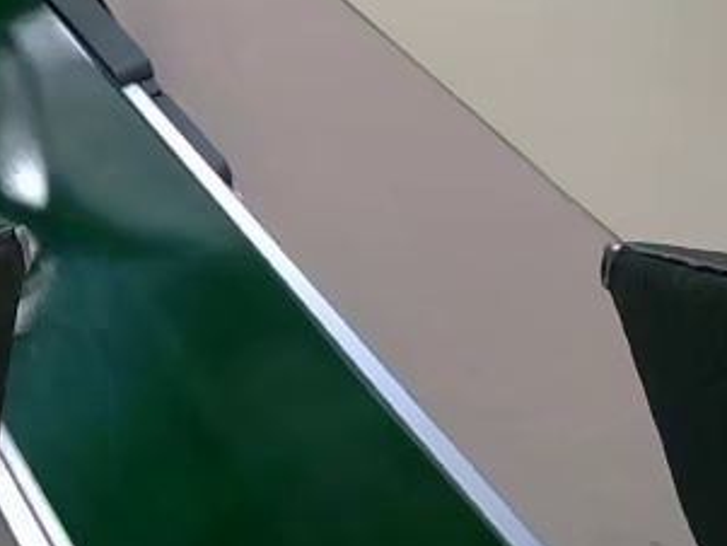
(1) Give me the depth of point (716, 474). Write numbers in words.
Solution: Nine centimetres.
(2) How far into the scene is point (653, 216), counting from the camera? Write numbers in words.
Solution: Thirty-five centimetres.
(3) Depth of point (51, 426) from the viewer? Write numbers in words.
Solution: Twenty-one centimetres.
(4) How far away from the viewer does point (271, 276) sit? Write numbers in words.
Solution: Twenty-four centimetres.
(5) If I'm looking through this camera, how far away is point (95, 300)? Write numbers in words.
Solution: Twenty-three centimetres.
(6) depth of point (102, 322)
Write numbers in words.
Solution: Twenty-three centimetres.
